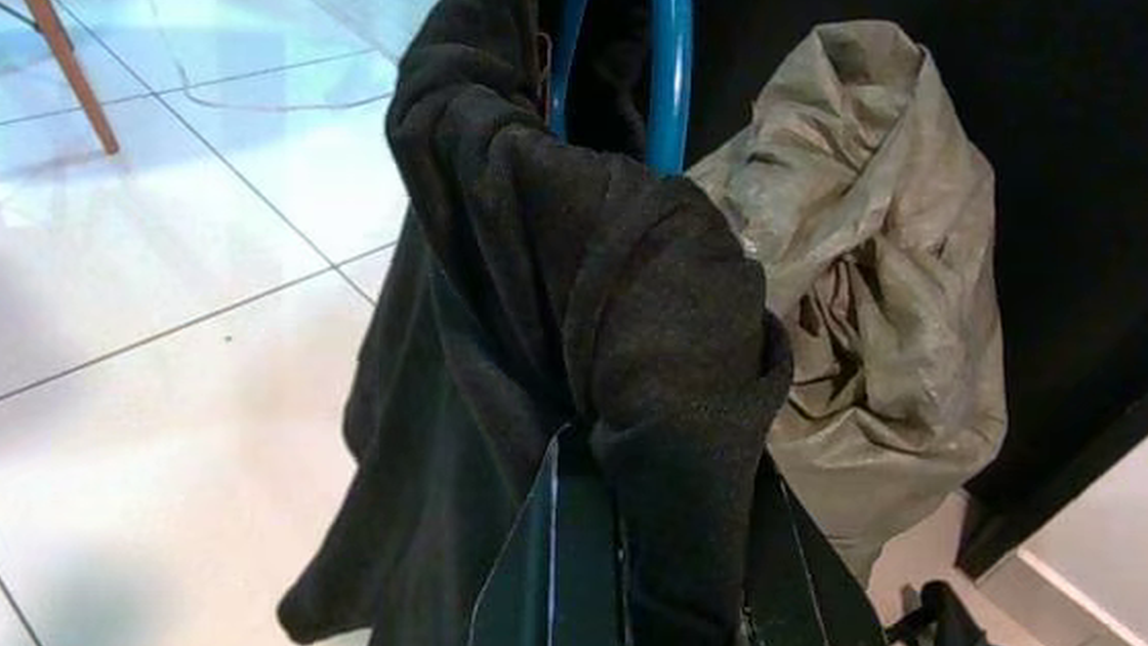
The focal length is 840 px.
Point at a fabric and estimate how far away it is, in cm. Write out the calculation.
Pixel: (855, 189)
Endpoints: (803, 44), (937, 503)
Size in the image = sqrt((937 - 803)**2 + (503 - 44)**2) = 478 px
True size ~ 50.3 cm
Depth = focal length * true size / size in the image = 840 * 50.3 / 478 = 88.4 cm
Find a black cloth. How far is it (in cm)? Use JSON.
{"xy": [564, 288], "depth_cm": 9.1}
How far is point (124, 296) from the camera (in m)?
1.065
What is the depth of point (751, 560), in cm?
7.1
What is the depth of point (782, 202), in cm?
83.6
